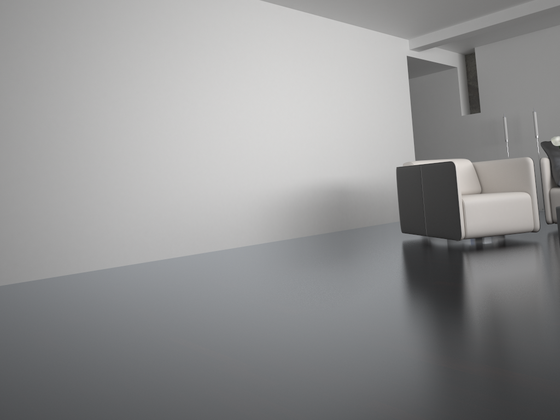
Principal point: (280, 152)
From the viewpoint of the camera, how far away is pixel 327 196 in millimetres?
5417

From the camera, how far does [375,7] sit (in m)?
5.47

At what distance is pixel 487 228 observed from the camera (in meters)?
3.71

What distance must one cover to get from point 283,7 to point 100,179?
2731mm

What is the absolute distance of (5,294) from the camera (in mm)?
2920

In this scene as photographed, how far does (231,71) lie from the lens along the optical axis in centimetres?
469

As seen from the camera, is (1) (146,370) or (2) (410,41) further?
(2) (410,41)

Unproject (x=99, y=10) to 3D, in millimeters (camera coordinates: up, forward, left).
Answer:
(1141, 3880, 1452)

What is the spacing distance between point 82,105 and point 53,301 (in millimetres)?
1629

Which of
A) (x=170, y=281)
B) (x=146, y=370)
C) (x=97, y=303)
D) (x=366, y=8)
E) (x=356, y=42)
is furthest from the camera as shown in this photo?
(x=356, y=42)

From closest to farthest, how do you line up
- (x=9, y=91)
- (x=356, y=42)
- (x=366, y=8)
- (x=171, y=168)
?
(x=9, y=91) → (x=171, y=168) → (x=366, y=8) → (x=356, y=42)

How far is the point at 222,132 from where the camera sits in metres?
4.56

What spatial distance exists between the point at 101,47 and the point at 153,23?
0.54m

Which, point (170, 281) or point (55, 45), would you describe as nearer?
point (170, 281)

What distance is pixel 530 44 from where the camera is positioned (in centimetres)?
684

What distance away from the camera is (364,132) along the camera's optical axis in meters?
5.96

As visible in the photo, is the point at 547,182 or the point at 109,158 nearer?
the point at 109,158

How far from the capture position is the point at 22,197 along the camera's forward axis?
3382mm

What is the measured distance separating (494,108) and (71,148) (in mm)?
6021

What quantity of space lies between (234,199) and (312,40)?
6.96 feet

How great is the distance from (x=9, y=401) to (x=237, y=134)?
346cm

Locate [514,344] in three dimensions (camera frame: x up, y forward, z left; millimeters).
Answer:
(-610, 1525, -742)

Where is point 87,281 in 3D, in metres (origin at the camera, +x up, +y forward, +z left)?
(-0.86, 3.20, 1.28)
